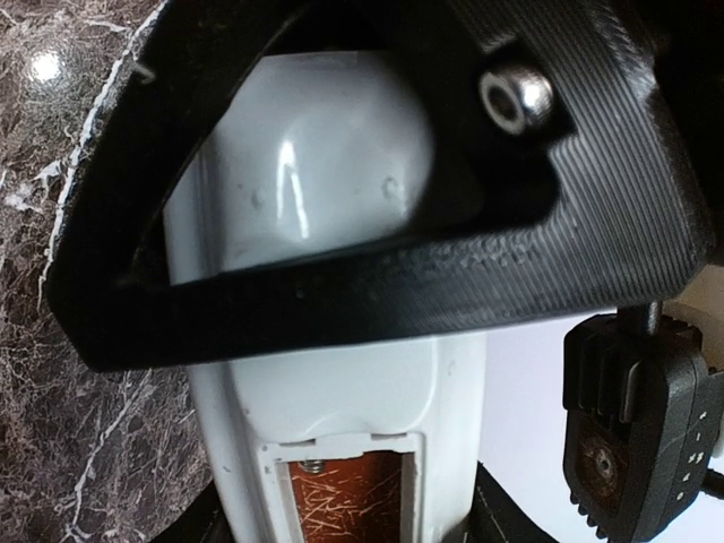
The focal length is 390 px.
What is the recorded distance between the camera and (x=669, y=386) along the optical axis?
0.047 metres

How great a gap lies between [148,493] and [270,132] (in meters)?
0.386

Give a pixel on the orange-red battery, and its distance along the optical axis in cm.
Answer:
[351, 499], 6.1 cm

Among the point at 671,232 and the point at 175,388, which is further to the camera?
the point at 175,388

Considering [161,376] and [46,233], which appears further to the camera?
[161,376]

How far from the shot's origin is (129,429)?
272 mm

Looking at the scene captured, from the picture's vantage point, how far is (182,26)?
32 millimetres

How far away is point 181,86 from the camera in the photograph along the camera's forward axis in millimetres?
35

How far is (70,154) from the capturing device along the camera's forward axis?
0.637ft

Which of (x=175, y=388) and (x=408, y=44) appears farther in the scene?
(x=175, y=388)

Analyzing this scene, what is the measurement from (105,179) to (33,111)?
21.9 centimetres

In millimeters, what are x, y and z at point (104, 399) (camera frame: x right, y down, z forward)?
(-191, 99, 247)

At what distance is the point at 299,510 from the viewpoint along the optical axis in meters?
0.061

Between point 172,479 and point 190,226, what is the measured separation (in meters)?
0.386

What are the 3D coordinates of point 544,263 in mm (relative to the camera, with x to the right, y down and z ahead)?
(18, -1, 34)

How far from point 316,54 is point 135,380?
0.313m

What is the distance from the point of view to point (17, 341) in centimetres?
17.7

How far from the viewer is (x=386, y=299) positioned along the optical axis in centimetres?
3.9
